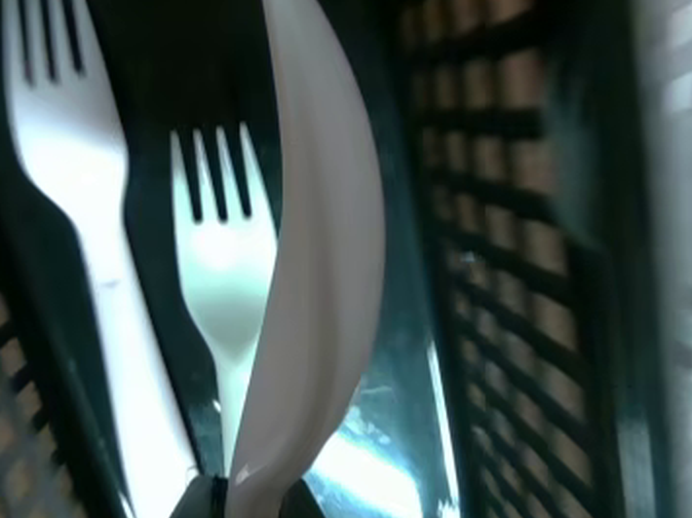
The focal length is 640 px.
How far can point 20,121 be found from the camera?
0.495ft

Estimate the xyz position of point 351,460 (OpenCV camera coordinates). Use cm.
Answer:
(0.1, 5.8, 18.2)

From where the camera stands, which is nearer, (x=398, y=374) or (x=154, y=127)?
(x=154, y=127)

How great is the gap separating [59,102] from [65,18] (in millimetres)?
20

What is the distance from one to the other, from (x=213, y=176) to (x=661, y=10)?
0.363ft

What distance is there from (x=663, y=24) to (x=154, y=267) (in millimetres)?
135

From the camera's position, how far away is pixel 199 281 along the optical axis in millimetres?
164

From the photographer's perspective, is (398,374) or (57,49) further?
(398,374)

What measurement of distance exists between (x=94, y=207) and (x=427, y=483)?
0.399ft

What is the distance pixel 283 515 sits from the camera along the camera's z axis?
7.7 cm

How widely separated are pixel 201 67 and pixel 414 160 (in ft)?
0.19

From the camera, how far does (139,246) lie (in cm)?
16.3

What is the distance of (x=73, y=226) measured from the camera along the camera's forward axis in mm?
160

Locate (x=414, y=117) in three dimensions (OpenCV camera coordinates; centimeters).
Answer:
(1.6, -3.4, 16.0)

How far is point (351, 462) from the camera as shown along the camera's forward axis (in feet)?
0.60

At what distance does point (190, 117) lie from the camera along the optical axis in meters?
0.16

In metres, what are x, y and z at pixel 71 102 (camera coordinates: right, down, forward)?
(-0.068, -0.039, 0.151)

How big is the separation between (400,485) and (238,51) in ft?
0.42

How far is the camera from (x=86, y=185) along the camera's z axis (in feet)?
0.52

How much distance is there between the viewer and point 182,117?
0.16 meters
